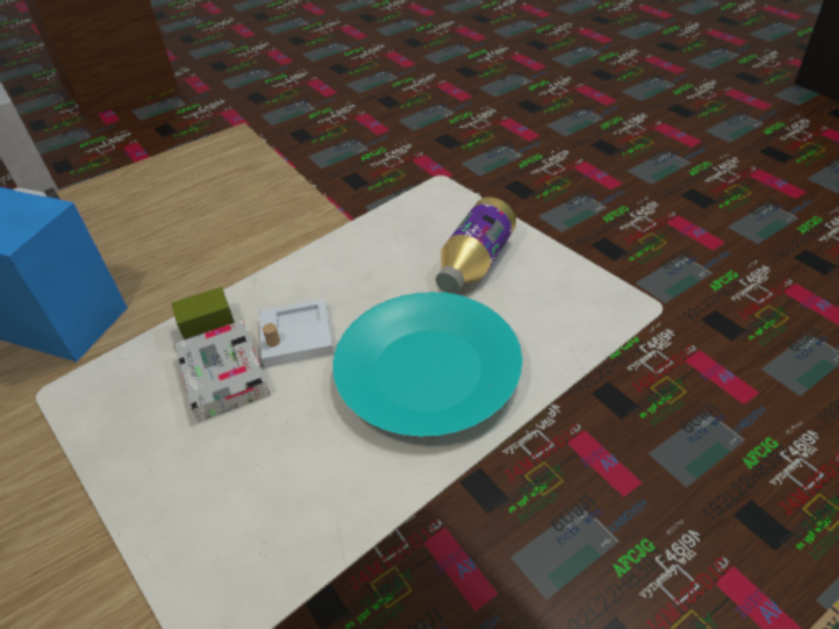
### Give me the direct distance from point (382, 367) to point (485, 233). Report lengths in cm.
20 cm.

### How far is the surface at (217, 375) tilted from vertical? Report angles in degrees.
90°.

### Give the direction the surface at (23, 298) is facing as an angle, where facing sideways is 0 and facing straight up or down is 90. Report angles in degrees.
0°.

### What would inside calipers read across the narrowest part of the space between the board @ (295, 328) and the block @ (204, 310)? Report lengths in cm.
3 cm.

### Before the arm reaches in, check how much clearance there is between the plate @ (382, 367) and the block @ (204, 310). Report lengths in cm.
13 cm.

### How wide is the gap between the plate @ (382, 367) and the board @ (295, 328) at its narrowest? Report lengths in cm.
1 cm.

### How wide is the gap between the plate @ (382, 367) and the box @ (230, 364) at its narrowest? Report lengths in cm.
7 cm.

